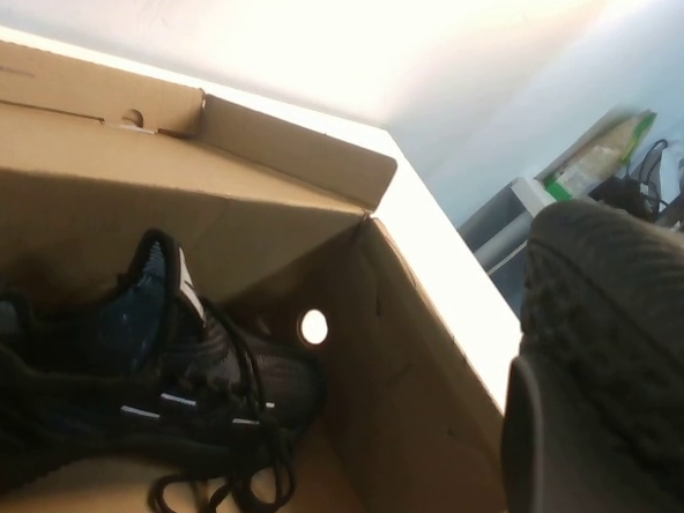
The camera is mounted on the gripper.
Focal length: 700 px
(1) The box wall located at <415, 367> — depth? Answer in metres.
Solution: 0.451 metres
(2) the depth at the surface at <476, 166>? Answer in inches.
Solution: 48.3 inches
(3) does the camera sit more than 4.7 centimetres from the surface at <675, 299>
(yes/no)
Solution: Yes
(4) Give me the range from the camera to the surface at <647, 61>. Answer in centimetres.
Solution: 121.5 centimetres
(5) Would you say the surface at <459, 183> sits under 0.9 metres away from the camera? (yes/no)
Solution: No
